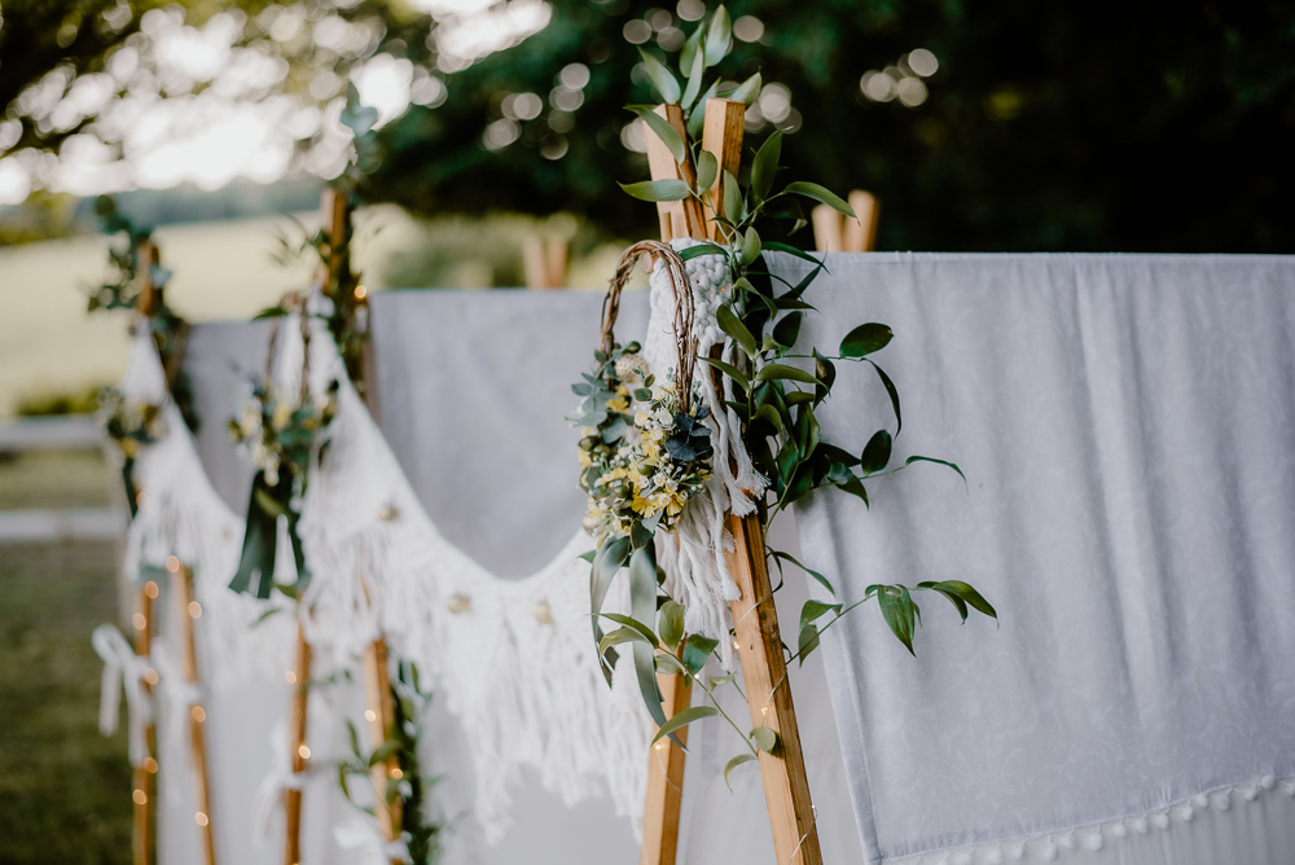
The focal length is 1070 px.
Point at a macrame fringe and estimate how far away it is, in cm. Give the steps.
Location: (466, 624)
Edge pixels: (311, 341), (637, 819)
Size in pixels = √((637 − 311)² + (819 − 341)²) = 579 px
Physical size ≈ 77.6 cm
Depth = focal length × physical size / size in pixels = 1070 × 77.6 / 579 = 143.4 cm
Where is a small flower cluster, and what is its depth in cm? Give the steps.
Location: (637, 447)
Edge pixels: (627, 346), (645, 527)
Size in pixels = √((645 − 627)² + (527 − 346)²) = 182 px
Physical size ≈ 18.0 cm
Depth = focal length × physical size / size in pixels = 1070 × 18.0 / 182 = 105.8 cm
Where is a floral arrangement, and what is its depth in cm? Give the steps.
Location: (749, 405)
Edge pixels: (728, 17), (728, 768)
Size in pixels = 768 − 17 = 751 px
Physical size ≈ 76.2 cm
Depth = focal length × physical size / size in pixels = 1070 × 76.2 / 751 = 108.6 cm
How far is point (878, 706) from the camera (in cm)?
112.7
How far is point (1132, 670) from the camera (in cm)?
124.6
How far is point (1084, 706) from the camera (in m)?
1.209
